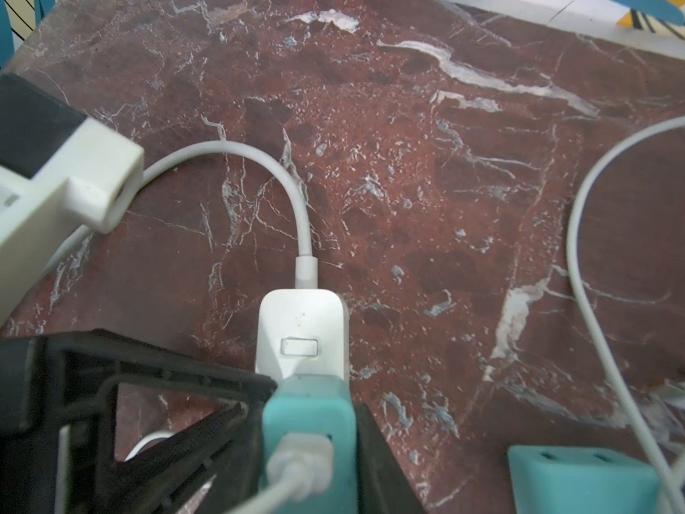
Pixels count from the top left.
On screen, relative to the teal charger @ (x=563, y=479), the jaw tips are higher.
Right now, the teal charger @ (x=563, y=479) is 3.6 inches from the gripper tips.
